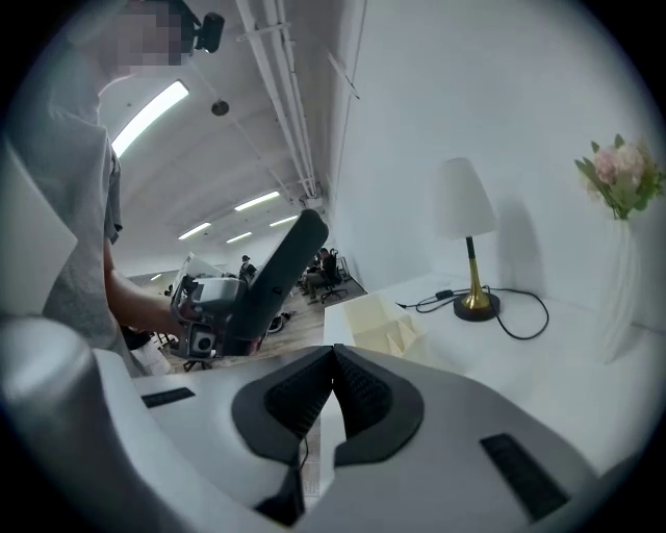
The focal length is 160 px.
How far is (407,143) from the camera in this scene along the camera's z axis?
60.4 cm

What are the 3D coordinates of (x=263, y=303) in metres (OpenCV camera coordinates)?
(-0.069, 0.034, 0.148)

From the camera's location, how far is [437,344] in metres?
0.296

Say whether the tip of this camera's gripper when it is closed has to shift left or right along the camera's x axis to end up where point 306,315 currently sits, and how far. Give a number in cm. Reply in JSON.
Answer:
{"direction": "left", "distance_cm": 51.8}

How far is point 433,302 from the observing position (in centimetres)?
46.7

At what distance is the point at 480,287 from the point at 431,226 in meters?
0.453

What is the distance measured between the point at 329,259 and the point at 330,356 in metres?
3.198

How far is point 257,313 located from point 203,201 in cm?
454.3

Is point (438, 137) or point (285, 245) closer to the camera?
point (285, 245)

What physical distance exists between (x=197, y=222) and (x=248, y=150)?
8.697 feet

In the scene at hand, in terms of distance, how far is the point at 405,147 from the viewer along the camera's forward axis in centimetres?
63.3

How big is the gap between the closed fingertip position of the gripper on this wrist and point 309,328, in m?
2.471

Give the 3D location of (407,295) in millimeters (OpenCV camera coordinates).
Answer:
(304, 107, 612)

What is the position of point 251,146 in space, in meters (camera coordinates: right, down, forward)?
(-1.556, -2.329, 2.348)

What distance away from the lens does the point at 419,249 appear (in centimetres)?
85.5

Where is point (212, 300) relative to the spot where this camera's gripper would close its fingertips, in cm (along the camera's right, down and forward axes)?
(-11.1, -2.3, 2.4)

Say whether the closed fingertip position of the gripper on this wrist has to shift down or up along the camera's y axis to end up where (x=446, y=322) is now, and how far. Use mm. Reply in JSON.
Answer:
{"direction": "down", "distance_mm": 86}

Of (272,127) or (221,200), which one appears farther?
(221,200)

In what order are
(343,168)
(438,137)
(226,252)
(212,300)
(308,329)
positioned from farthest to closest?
(226,252), (308,329), (343,168), (438,137), (212,300)

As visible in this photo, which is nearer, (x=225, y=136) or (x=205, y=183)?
(x=225, y=136)

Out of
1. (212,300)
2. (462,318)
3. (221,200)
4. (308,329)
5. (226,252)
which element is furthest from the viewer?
(226,252)

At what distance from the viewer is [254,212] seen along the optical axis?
174.12 inches

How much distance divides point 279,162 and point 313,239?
13.163 feet

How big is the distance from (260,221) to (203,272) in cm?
502.2

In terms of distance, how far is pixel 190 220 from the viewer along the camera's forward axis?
334.9 centimetres

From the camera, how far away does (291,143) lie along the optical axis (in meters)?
1.943

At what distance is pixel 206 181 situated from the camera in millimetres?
2555
